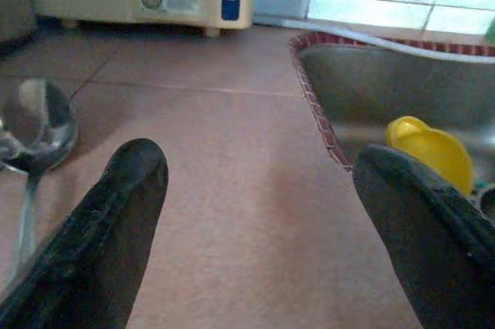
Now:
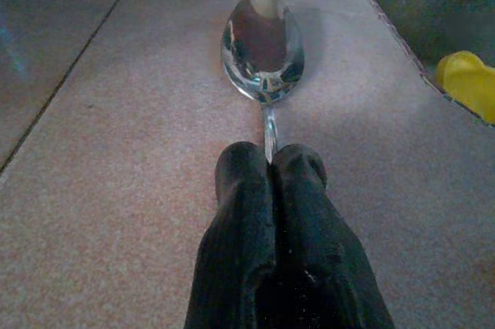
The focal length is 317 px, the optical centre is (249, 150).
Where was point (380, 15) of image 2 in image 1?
[306, 94]
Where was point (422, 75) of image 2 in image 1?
[330, 146]
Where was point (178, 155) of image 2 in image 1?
hidden
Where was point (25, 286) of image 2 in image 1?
out of view
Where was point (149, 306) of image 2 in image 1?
out of view
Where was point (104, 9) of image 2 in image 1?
hidden
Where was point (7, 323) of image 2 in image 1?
out of view
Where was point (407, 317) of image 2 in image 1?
out of view
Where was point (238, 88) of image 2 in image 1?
hidden
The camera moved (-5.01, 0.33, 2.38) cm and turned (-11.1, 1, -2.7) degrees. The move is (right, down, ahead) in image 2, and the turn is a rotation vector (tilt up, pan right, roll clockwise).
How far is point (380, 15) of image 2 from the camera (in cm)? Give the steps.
Same point in image 1: (306, 94)
Lens distortion: small
Without the rotation = (306, 94) rotated by (11.1, -1, 2.7) degrees = (307, 31)
Parallax in x = 307 - 380 = -73 px
Pixels from centre = 307 - 249 = 58 px
Depth = (focal length * move right - pixels from centre * move ahead) / parallax = (317 * (-5.01) - 58 * 2.38) / (-73) = (-1588.17 - 138.04) / (-73) = -1726.21 / (-73) = 23.6 cm
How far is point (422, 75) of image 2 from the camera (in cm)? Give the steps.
Same point in image 1: (330, 146)
Lens distortion: small
Without the rotation = (330, 146) rotated by (11.1, -1, 2.7) degrees = (327, 88)
Parallax in x = 327 - 422 = -95 px
Pixels from centre = 327 - 249 = 78 px
Depth = (focal length * move right - pixels from centre * move ahead) / parallax = (317 * (-5.01) - 78 * 2.38) / (-95) = (-1588.17 - 185.64) / (-95) = -1773.81 / (-95) = 18.7 cm
